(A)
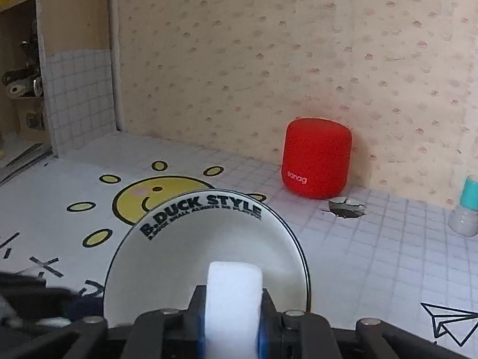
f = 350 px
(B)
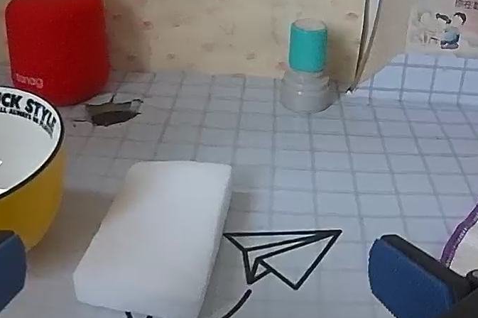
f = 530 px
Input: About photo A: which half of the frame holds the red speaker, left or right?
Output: right
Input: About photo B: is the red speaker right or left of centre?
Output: left
